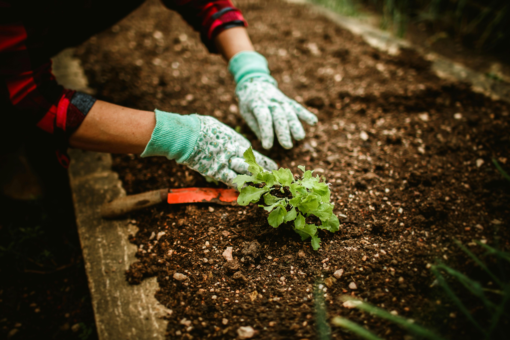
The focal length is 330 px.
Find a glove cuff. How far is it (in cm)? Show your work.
Pixel: (173, 136)
Edges: (141, 156), (198, 118)
Apparent size = √((198 − 141)² + (156 − 118)²) = 69 px
Real size ≈ 10.5 cm
Distance = focal length × real size ÷ apparent size = 330 × 10.5 ÷ 69 = 50.2 cm
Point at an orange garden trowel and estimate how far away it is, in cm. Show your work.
Pixel: (170, 198)
Edges: (101, 207), (238, 192)
Apparent size = √((238 − 101)² + (207 − 192)²) = 138 px
Real size ≈ 22.4 cm
Distance = focal length × real size ÷ apparent size = 330 × 22.4 ÷ 138 = 53.6 cm
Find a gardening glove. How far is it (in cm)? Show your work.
Pixel: (202, 146)
Edges: (154, 129), (276, 168)
Apparent size = √((276 − 154)² + (168 − 129)²) = 128 px
Real size ≈ 20.6 cm
Distance = focal length × real size ÷ apparent size = 330 × 20.6 ÷ 128 = 53.1 cm
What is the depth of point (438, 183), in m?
0.558
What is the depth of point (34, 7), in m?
0.469
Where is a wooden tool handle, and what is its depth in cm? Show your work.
Pixel: (133, 203)
Edges: (101, 212), (168, 193)
Apparent size = √((168 − 101)² + (212 − 193)²) = 70 px
Real size ≈ 11.3 cm
Distance = focal length × real size ÷ apparent size = 330 × 11.3 ÷ 70 = 53.3 cm
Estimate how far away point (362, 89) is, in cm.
73.9
